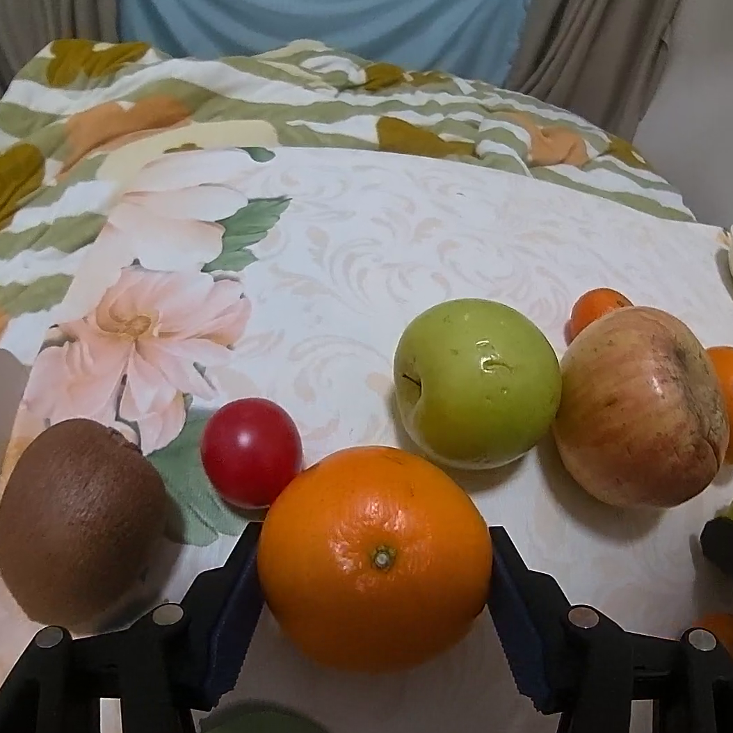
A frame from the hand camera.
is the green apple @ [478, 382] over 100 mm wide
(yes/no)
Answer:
no
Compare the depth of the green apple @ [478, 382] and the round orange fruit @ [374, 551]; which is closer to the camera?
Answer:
That's the round orange fruit.
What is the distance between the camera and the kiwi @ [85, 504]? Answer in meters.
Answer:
0.089 m, roughly.
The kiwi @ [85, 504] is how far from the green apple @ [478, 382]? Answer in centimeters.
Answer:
About 10.9 cm, straight-line.
